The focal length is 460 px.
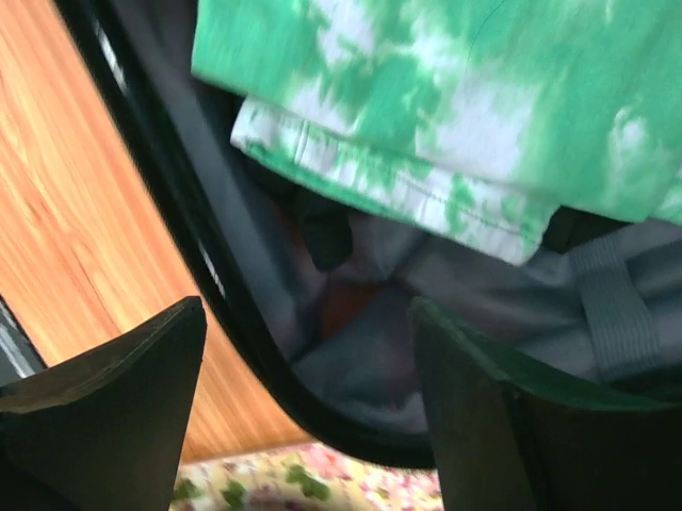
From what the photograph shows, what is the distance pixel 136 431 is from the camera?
8.6cm

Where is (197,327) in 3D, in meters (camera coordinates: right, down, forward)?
(-0.043, 0.022, 0.134)

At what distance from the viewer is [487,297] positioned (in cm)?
24.7

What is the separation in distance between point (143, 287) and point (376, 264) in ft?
0.524

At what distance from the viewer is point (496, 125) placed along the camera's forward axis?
0.183 m

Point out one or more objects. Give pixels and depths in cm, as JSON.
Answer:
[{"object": "garment", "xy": [501, 96], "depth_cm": 18.0}]

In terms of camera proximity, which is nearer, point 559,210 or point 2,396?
point 2,396

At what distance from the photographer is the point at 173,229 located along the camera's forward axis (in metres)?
0.162

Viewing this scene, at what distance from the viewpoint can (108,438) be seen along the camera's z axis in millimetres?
75

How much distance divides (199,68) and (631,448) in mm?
161

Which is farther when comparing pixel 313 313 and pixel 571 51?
pixel 313 313

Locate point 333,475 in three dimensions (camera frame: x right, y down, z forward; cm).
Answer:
(-0.6, 15.7, 32.7)

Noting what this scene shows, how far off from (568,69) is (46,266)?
0.320m

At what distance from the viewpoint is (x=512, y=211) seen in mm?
206

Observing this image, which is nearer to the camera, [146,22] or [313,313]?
[146,22]

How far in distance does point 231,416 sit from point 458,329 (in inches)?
10.06

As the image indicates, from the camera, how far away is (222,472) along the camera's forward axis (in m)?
0.332

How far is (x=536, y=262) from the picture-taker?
23.3cm
